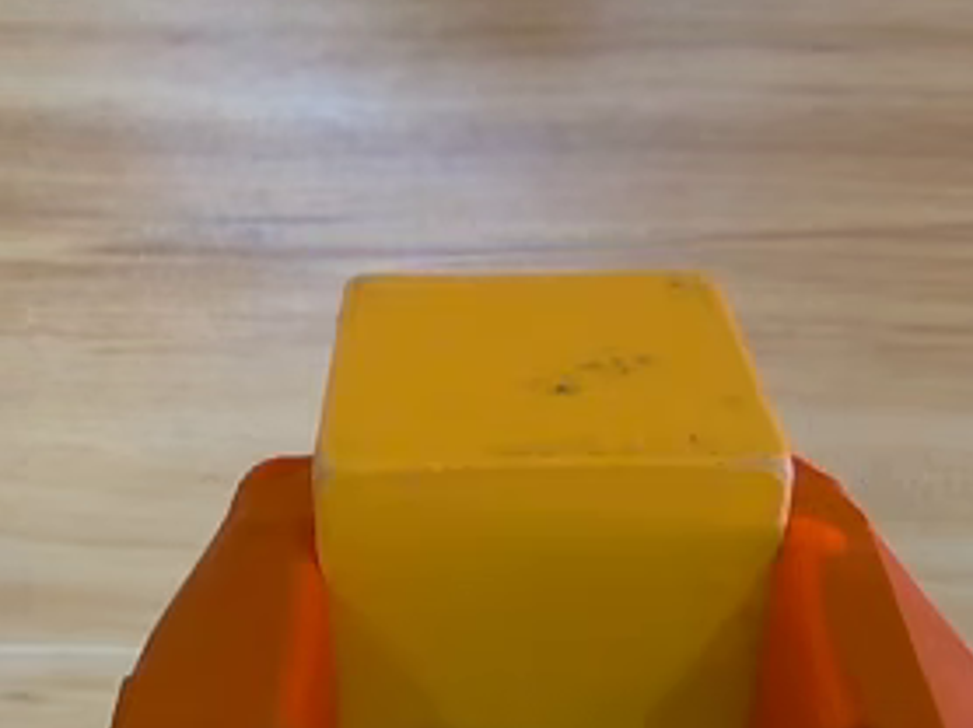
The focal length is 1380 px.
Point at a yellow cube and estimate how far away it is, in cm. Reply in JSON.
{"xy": [551, 467], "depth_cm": 11.7}
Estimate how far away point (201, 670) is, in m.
0.109
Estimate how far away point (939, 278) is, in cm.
27.5
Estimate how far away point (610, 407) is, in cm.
12.3
